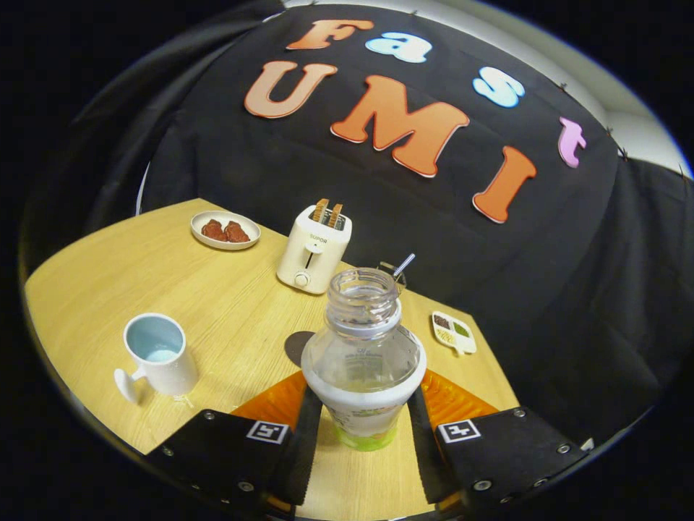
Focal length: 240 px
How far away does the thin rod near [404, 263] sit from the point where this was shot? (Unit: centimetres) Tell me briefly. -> The range from the camera to the thin rod near [404, 263] is 59.0cm.
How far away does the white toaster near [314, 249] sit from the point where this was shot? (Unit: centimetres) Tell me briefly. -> The range from the camera to the white toaster near [314, 249] is 42.7cm.
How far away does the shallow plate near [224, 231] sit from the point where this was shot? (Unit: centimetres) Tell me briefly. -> The range from the camera to the shallow plate near [224, 231] is 56.0cm.
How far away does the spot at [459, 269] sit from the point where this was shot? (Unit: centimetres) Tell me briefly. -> The range from the camera to the spot at [459, 269] is 69.8cm.
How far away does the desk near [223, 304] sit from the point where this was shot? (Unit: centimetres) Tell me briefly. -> The range from the camera to the desk near [223, 304] is 35.2cm.
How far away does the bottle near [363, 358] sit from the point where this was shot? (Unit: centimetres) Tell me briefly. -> The range from the camera to the bottle near [363, 358] is 9.1cm.
